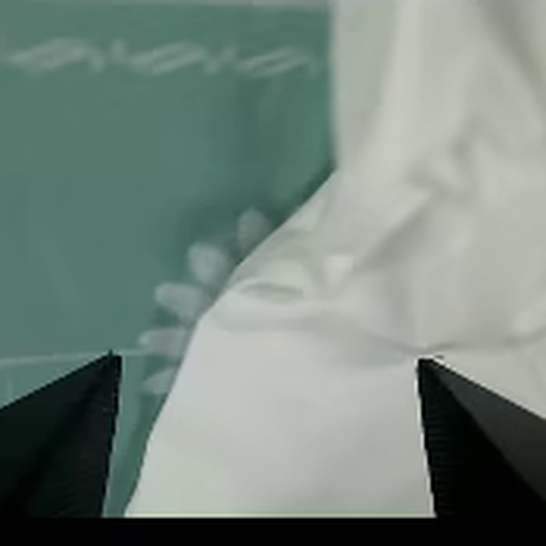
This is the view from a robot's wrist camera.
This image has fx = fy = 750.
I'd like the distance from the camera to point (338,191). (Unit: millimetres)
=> I'd say 276 millimetres.
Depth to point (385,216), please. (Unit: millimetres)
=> Close to 286 millimetres.
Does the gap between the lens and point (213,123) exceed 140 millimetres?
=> Yes.
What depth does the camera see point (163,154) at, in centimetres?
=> It's roughly 25.1 centimetres from the lens.
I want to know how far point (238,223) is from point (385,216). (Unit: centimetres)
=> Around 5.7 centimetres, point to point.
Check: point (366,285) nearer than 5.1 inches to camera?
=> No.
